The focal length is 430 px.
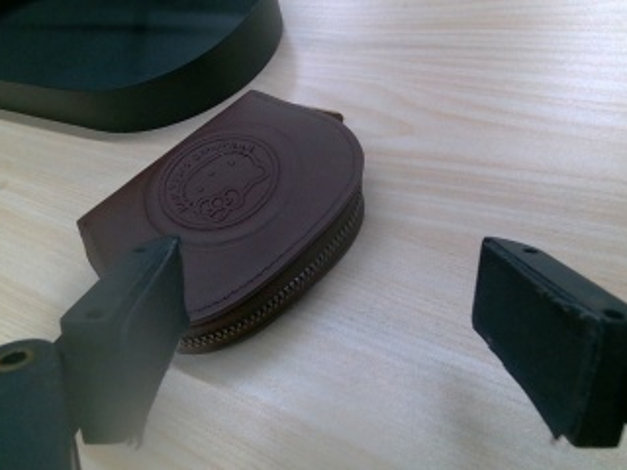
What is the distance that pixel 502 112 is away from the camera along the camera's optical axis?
193 millimetres

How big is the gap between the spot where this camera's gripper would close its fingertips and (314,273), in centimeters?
3.9

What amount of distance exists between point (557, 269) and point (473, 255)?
0.076 metres

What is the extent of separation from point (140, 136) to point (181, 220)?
0.333 feet

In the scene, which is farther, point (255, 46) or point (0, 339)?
point (255, 46)

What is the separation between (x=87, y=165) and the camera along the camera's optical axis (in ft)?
0.733

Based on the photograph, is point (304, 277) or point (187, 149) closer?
point (304, 277)

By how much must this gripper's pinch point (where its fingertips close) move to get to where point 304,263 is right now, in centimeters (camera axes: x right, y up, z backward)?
(-0.6, -0.3, -3.2)

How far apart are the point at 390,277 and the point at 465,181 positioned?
0.173ft

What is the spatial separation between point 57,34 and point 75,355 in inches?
13.57

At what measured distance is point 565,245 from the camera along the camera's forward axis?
0.504 feet

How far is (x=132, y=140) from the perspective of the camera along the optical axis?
0.749 ft

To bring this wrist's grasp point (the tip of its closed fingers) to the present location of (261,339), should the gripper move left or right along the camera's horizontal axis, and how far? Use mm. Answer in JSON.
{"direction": "left", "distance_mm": 22}

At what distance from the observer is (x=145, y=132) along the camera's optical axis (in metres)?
0.230

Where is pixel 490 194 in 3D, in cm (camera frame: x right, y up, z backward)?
(6.9, 1.6, -17.0)

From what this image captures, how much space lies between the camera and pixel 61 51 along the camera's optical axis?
298 mm

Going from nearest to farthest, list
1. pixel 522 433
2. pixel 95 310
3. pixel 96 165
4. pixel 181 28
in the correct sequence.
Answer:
pixel 95 310 → pixel 522 433 → pixel 96 165 → pixel 181 28

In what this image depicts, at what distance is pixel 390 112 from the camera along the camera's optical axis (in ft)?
0.672

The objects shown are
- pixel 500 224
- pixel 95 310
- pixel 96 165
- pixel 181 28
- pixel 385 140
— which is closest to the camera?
pixel 95 310

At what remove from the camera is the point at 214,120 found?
18.4 centimetres

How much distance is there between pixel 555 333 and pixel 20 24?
43.5 cm

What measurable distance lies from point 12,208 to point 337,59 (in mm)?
192

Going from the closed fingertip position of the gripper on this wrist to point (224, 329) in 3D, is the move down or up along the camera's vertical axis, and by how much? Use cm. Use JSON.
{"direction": "down", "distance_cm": 2.5}

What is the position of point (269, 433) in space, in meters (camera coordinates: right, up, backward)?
(-0.014, -0.063, -0.134)

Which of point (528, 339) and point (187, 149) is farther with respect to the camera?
point (187, 149)

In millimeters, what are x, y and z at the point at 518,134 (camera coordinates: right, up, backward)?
(86, 43, -184)

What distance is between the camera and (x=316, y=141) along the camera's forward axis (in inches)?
6.48
